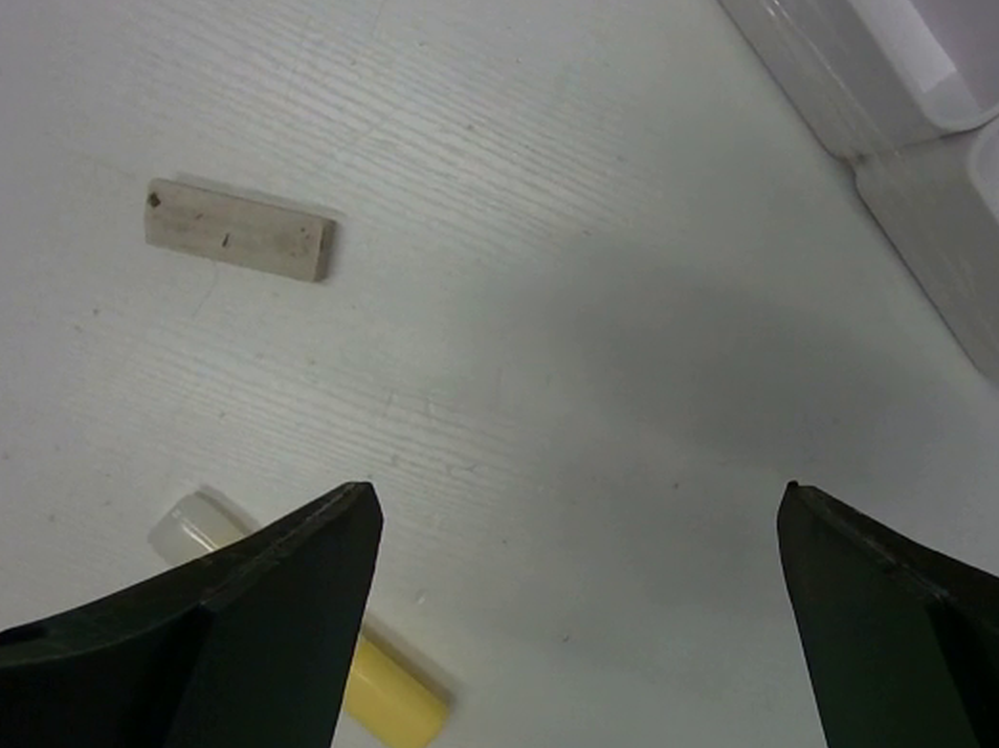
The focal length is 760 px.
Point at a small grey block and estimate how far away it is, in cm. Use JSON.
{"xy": [194, 220], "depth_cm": 22.8}
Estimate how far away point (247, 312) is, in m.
0.244
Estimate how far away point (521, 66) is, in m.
0.232
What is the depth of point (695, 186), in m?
0.241
